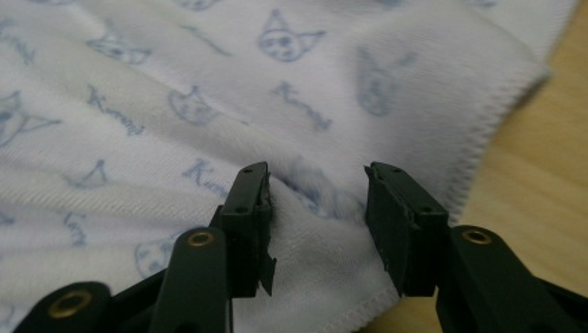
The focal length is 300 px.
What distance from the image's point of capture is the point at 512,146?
0.466 ft

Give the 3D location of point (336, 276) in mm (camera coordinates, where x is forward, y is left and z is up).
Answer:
(99, -14, -36)

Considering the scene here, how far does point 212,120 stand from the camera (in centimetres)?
12.6

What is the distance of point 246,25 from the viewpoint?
149mm

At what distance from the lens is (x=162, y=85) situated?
0.139 metres

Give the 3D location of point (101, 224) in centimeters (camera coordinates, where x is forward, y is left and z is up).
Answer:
(11.0, 7.0, -2.1)

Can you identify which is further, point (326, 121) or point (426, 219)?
point (326, 121)

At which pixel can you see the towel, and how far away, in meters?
[208, 89], 0.138 meters

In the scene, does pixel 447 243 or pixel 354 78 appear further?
pixel 354 78

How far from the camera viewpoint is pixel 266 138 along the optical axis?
12.2 cm

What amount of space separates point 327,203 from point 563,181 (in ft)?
0.373

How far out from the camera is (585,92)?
147 millimetres

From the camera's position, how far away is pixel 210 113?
129 mm

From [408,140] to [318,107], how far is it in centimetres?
4.0

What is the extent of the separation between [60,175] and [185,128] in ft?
0.169

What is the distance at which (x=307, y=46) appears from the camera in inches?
5.57

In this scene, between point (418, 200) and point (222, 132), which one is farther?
point (222, 132)

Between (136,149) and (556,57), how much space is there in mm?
203
